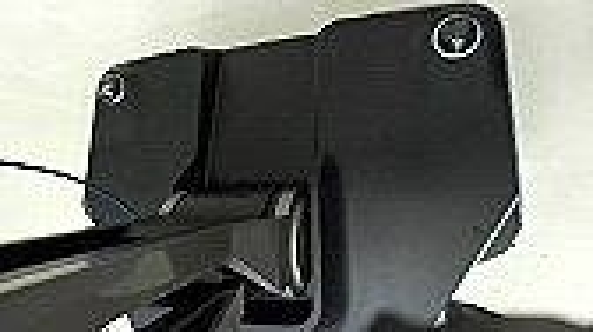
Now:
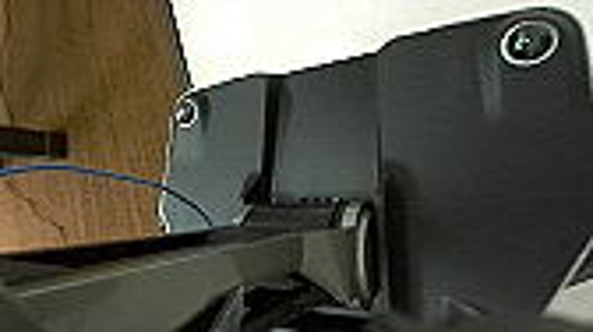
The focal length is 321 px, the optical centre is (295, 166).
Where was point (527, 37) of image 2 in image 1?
[455, 30]
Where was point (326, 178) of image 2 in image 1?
[263, 164]
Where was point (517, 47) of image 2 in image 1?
[446, 40]
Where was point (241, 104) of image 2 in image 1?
[174, 82]
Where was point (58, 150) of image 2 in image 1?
out of view
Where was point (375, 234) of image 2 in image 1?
[309, 223]
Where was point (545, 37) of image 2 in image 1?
[470, 31]
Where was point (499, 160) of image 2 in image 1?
[427, 150]
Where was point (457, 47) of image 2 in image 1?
[393, 36]
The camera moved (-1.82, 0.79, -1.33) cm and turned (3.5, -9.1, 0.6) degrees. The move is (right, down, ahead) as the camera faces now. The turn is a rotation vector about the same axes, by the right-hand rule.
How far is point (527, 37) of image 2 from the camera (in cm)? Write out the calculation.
Same point in image 1: (455, 30)
Lens distortion: small
Without the rotation = (455, 30) rotated by (-3.5, 9.1, -0.6) degrees = (518, 39)
Disparity in x = 518 - 527 = -9 px, too small to triangulate
Estimated depth: about 37.5 cm
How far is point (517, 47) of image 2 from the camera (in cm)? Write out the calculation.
Same point in image 1: (446, 40)
Lens distortion: small
Without the rotation = (446, 40) rotated by (-3.5, 9.1, -0.6) degrees = (508, 50)
Disparity in x = 508 - 517 = -9 px, too small to triangulate
Estimated depth: about 37.9 cm
